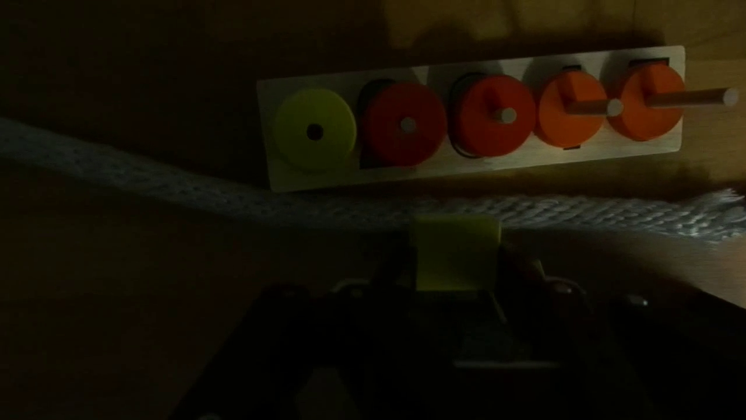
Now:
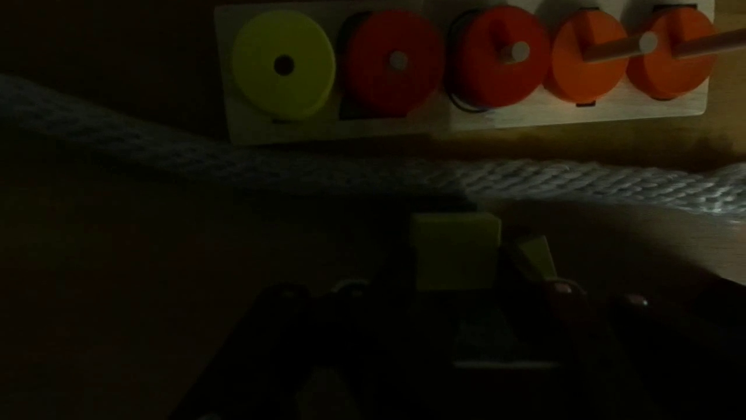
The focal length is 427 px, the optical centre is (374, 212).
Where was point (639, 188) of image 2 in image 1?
[621, 217]
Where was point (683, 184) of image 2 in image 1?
[661, 213]
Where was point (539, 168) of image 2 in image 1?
[532, 203]
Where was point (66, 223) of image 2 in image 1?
[139, 258]
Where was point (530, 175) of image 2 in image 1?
[524, 209]
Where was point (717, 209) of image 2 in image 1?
[694, 233]
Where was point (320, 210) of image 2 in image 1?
[345, 241]
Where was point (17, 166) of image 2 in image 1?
[101, 213]
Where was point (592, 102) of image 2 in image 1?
[577, 146]
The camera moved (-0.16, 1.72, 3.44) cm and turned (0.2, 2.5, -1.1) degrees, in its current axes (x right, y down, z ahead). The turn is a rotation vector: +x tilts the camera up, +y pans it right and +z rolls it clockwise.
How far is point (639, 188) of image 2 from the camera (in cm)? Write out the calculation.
Match in image 1: (621, 217)
Lens distortion: small
Without the rotation = (621, 217) rotated by (-0.2, -2.5, 1.1) degrees = (597, 223)
Parallax in x = 597 - 639 = -42 px
Pixels from centre = 597 - 374 = 223 px
Depth = (focal length · move right - pixels from centre · move ahead) / parallax = (427 · (-0.16) - 223 · 3.44) / (-42) = (-68.32 - 767.12) / (-42) = -835.44 / (-42) = 19.9 cm
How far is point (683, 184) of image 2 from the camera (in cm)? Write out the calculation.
Match in image 1: (661, 213)
Lens distortion: small
Without the rotation = (661, 213) rotated by (-0.2, -2.5, 1.1) degrees = (635, 220)
Parallax in x = 635 - 683 = -48 px
Pixels from centre = 635 - 374 = 261 px
Depth = (focal length · move right - pixels from centre · move ahead) / parallax = (427 · (-0.16) - 261 · 3.44) / (-48) = (-68.32 - 897.84) / (-48) = -966.16 / (-48) = 20.1 cm
